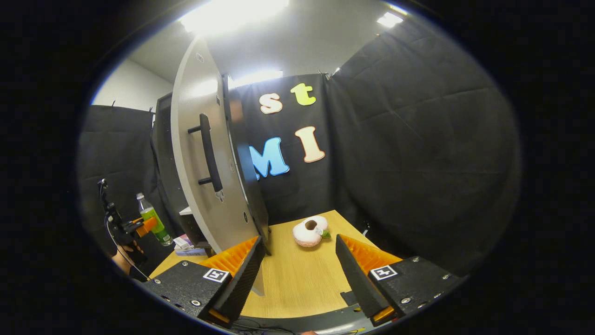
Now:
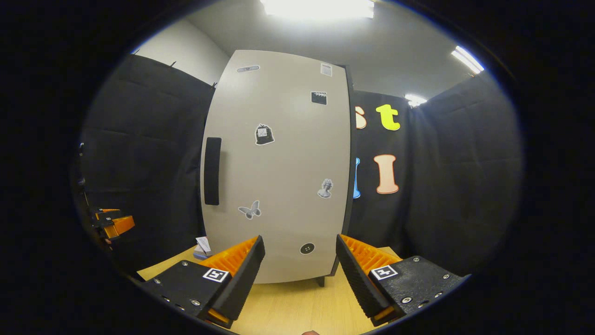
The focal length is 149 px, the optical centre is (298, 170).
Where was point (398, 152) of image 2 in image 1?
[317, 122]
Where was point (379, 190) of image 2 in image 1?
[306, 159]
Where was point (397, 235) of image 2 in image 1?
[343, 196]
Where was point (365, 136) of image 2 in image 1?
[283, 116]
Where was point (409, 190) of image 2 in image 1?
[339, 152]
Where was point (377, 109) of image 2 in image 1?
[292, 90]
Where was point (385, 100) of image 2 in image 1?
[298, 80]
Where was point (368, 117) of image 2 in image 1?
[284, 99]
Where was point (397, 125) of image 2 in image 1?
[312, 99]
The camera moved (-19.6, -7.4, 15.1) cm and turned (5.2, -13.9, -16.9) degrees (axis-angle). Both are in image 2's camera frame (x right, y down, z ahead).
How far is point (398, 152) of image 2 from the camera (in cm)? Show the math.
Match in image 1: (317, 122)
Lens distortion: too large to triangulate
Estimated depth ≈ 82.5 cm
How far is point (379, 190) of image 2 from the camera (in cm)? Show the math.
Match in image 1: (306, 159)
Lens distortion: too large to triangulate
Estimated depth ≈ 80.9 cm
